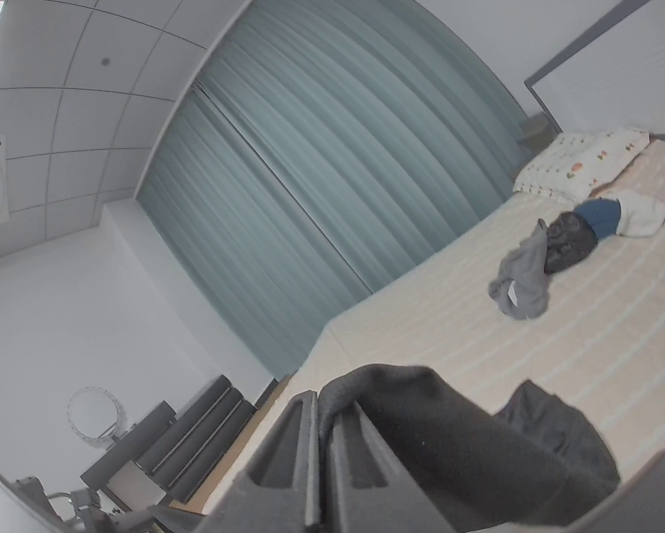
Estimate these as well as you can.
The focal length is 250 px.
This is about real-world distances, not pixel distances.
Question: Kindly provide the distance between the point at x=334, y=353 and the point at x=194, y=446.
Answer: About 171.8 centimeters, straight-line.

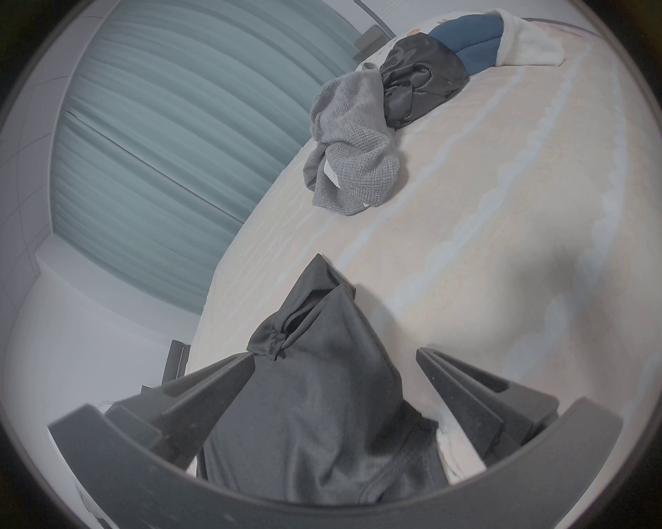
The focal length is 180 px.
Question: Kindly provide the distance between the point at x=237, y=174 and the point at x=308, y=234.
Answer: About 128.9 centimeters, straight-line.

